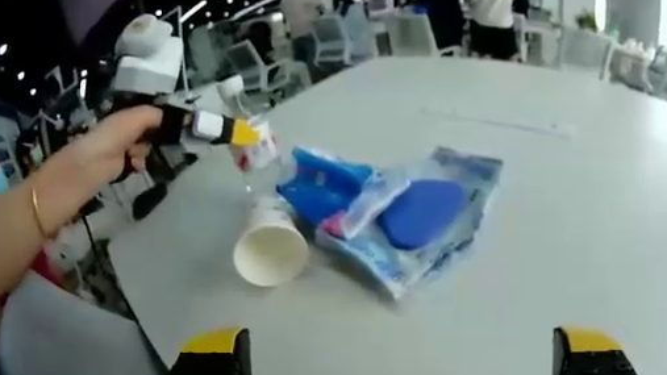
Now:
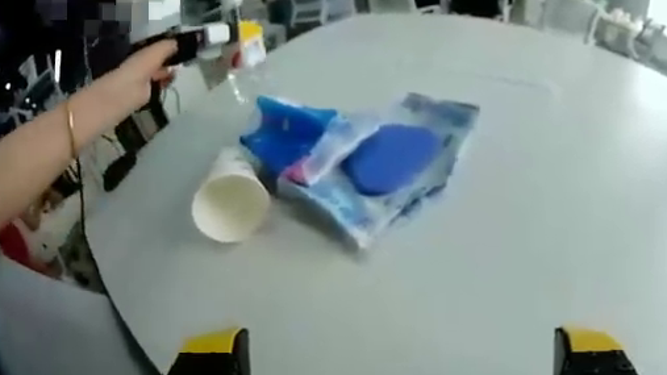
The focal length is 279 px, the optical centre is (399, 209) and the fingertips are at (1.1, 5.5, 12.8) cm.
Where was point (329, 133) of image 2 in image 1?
[366, 191]
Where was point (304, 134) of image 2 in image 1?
[341, 189]
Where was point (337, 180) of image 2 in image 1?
[373, 234]
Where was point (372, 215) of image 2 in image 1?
[406, 268]
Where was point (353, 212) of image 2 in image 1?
[388, 265]
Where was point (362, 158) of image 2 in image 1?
[396, 213]
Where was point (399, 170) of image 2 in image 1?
[430, 225]
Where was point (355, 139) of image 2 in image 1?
[389, 195]
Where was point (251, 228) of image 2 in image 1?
[290, 275]
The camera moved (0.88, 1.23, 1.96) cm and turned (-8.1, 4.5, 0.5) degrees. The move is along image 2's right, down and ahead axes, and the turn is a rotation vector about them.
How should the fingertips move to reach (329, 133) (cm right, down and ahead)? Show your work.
Match in image 1: (366, 191)
Lens distortion: too large to triangulate
Depth by eye ≈ 22.1 cm
Right of the camera ≈ -5.8 cm
Down from the camera ≈ -6.3 cm
Offset = (right, down, depth) - fingertips = (-5.8, -6.3, 22.1) - (1.1, 5.5, 12.8) = (-6.9, -11.8, 9.3) cm
Would closing now pinch that exact spot? no
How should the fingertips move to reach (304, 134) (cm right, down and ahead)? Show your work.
Match in image 1: (341, 189)
Lens distortion: too large to triangulate
Depth by eye ≈ 24.6 cm
Right of the camera ≈ -8.9 cm
Down from the camera ≈ -7.1 cm
Offset = (right, down, depth) - fingertips = (-8.9, -7.1, 24.6) - (1.1, 5.5, 12.8) = (-10.0, -12.6, 11.8) cm
Would closing now pinch that exact spot? no
